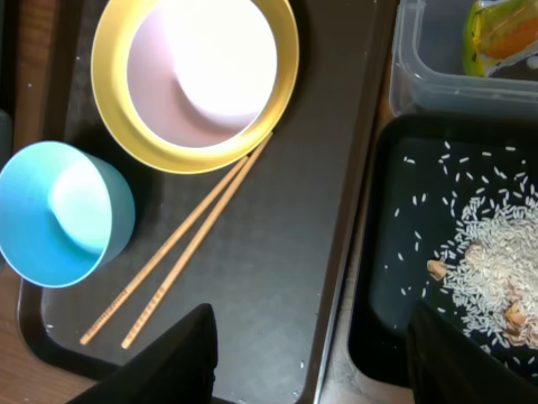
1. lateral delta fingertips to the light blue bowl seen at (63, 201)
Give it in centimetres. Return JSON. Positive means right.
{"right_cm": -23}
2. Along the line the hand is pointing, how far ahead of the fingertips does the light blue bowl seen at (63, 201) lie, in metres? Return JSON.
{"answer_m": 0.24}
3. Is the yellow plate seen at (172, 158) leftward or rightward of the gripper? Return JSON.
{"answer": "left"}
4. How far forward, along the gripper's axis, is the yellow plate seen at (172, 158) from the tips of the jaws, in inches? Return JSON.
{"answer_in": 9}
